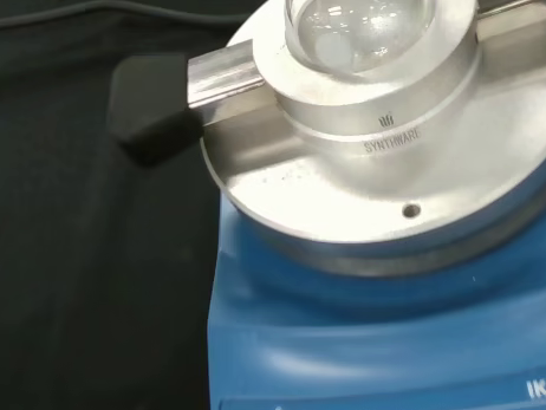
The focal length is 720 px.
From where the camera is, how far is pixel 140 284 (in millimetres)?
381

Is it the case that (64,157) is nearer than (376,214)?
No

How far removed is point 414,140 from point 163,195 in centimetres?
18.8

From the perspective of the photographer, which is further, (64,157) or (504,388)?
(64,157)

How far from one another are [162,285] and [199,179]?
6.7 cm

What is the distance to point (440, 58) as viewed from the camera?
24.0cm

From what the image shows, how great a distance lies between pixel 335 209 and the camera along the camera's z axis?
10.85 inches

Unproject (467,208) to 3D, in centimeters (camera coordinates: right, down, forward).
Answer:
(7.0, 0.1, 25.7)

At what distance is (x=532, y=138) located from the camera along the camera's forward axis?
0.848 feet

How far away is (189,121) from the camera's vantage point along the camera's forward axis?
281mm

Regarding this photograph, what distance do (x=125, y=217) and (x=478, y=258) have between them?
0.208 metres

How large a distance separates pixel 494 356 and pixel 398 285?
0.148 feet

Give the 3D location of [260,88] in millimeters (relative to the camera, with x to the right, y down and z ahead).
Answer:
(-5, -45, 276)

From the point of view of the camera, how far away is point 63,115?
0.476 meters

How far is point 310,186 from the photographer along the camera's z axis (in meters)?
0.284

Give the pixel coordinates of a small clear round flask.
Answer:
(356, 2)

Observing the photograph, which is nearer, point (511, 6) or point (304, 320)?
point (511, 6)

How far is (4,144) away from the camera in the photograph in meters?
0.478
